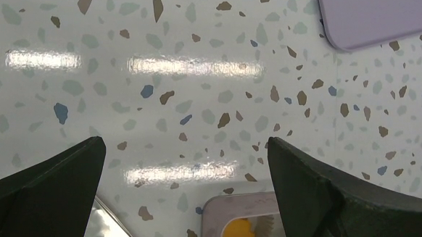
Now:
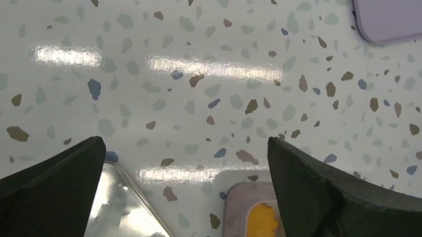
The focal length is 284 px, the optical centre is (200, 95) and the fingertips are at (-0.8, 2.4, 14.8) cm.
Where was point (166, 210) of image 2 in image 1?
[142, 230]
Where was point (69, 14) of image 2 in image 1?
[30, 37]
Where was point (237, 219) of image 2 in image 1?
[214, 233]
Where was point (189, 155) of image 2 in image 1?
[163, 173]
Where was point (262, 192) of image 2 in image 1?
[238, 204]
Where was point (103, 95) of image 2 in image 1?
[70, 118]
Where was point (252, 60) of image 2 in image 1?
[223, 74]
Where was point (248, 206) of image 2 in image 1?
[223, 221]
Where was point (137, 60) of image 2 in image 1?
[104, 81]
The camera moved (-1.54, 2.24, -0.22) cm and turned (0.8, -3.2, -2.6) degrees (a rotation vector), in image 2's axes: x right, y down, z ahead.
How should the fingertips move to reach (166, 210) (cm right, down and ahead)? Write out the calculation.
Same point in image 1: (142, 230)
Lens distortion: small
Corrected for the turn = (142, 230) rotated by (-0.8, 3.2, 2.6) degrees = (152, 231)
Parallax in y = 231 - 210 = 21 px
Pixels from centre = 231 - 95 = 136 px
Depth = (focal length × move down - pixels from centre × move ahead) / parallax = (284 × 2.24 - 136 × (-0.22)) / 21 = (636.16 - (-29.92)) / 21 = 666.08 / 21 = 31.7 cm
Right of the camera = (x - centre x) × depth / focal length = (166 - 200) × 31.7 / 284 = -3.8 cm
Down from the camera = (y - centre y) × depth / focal length = (210 - 95) × 31.7 / 284 = 12.8 cm
Offset = (right, down, depth) - fingertips = (-3.8, 12.8, 31.7) - (-0.8, 2.4, 14.8) = (-3.0, 10.4, 16.9) cm
Would the fingertips close on that exact spot? no
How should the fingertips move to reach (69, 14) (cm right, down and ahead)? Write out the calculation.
Same point in image 1: (30, 37)
Lens distortion: small
Corrected for the turn = (30, 37) rotated by (-0.8, 3.2, 2.6) degrees = (54, 36)
Parallax in y = 36 - 14 = 22 px
Pixels from centre = 36 - 95 = -59 px
Depth = (focal length × move down - pixels from centre × move ahead) / parallax = (284 × 2.24 - (-59) × (-0.22)) / 22 = (636.16 - 12.98) / 22 = 623.18 / 22 = 28.3 cm
Right of the camera ≈ -13.2 cm
Down from the camera ≈ -8.2 cm
Offset = (right, down, depth) - fingertips = (-13.2, -8.2, 28.3) - (-0.8, 2.4, 14.8) = (-12.4, -10.6, 13.5) cm
Would the fingertips close on that exact spot? no
